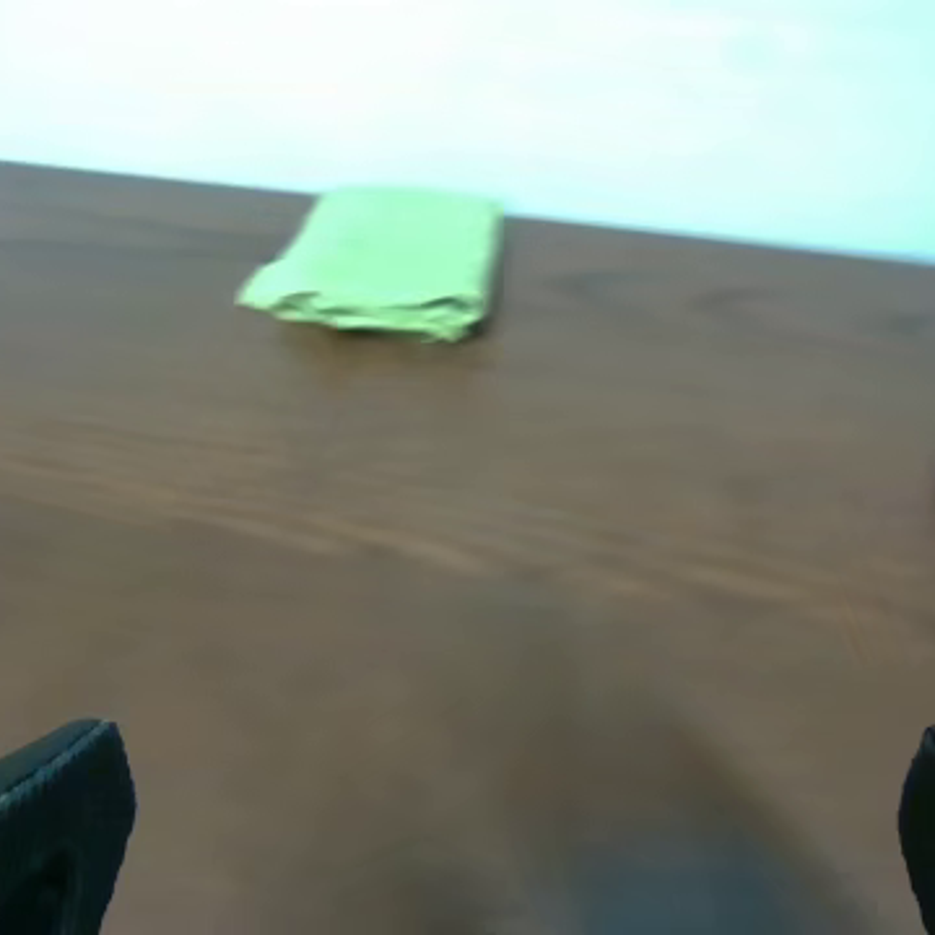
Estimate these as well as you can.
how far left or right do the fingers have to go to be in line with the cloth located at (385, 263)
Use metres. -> Best guess: 0.07 metres left.
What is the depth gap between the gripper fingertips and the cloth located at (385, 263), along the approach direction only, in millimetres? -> About 401 millimetres.
